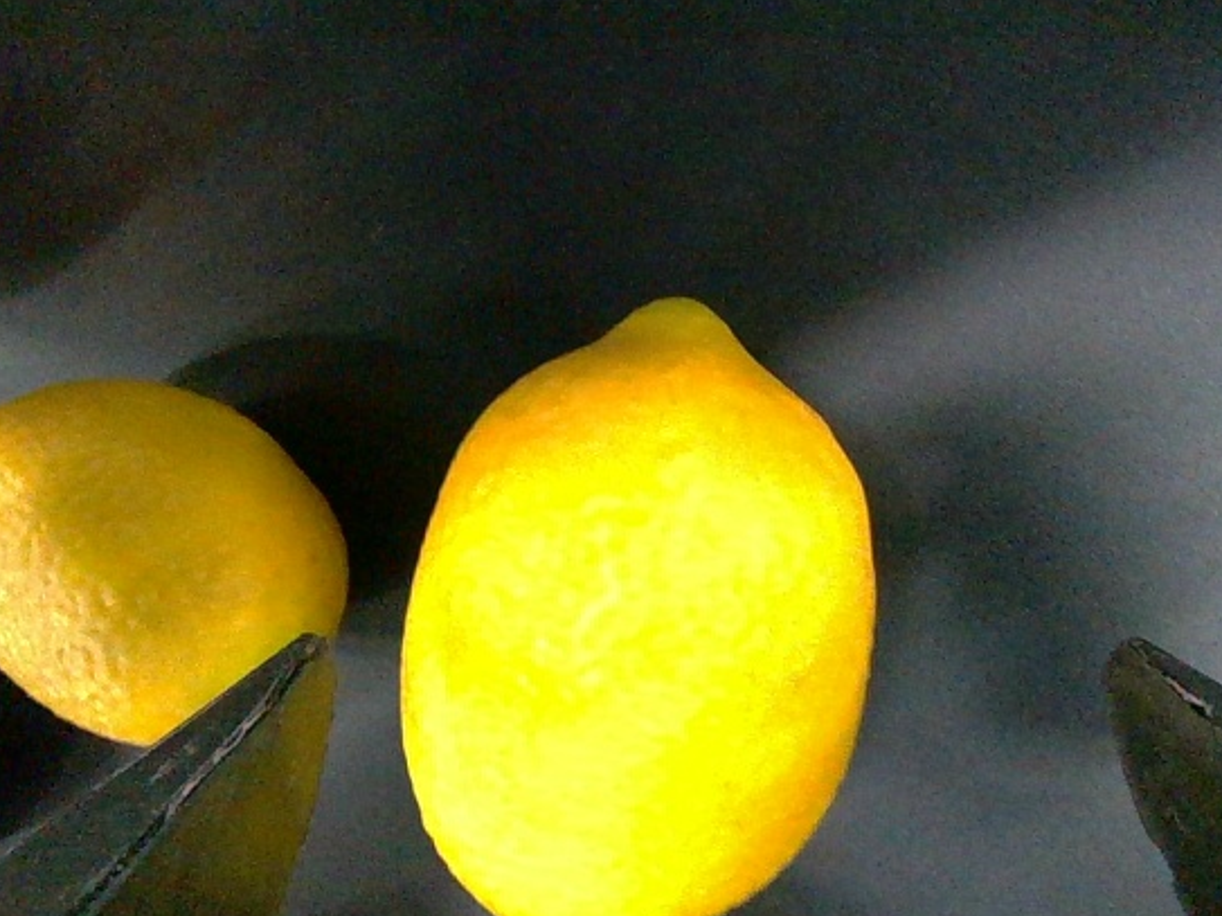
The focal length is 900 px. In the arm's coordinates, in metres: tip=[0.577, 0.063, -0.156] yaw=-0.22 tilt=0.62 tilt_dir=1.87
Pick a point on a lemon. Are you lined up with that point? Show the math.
Lemon: at (642, 622)
Going straight down, the gripper lands at: (709, 671)
Gap right in the image ≈ -0.006 m
Gap up in the image ≈ 0.006 m
Image right, in the arm's axes = (cos(yaw), sin(yaw)) = (cos(-0.22), sin(-0.22)) = (0.976, -0.218)
Image up, in the arm's axes = (-sin(yaw), cos(yaw)) = (0.218, 0.976)
Move = gap right * image right + gap up * image up = -0.006 * (0.976, -0.218) + 0.006 * (0.218, 0.976) = (-0.005, 0.007) m
Target = tip + move = (0.577, 0.063) + (-0.005, 0.007) = (0.572, 0.070) m
Length of the move = sqrt((-0.005)^2 + 0.007^2) = 0.009 m
Lined up (within 0.02 m)? 0.009 < 0.02, so yes
